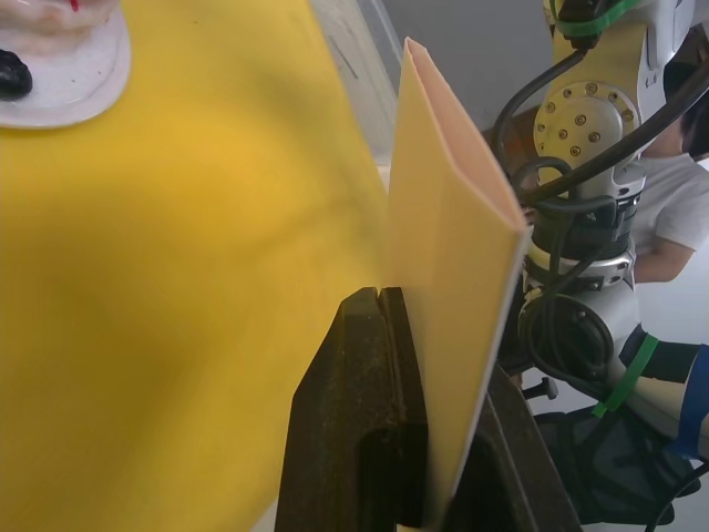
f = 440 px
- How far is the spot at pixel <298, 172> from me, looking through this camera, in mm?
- 253 millimetres
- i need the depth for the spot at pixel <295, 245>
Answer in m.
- 0.223 metres
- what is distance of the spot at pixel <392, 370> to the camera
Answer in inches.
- 2.5 inches
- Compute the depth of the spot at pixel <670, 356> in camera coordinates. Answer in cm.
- 27.2 centimetres
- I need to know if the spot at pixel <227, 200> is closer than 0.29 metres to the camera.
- yes
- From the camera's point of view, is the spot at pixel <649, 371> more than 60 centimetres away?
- no
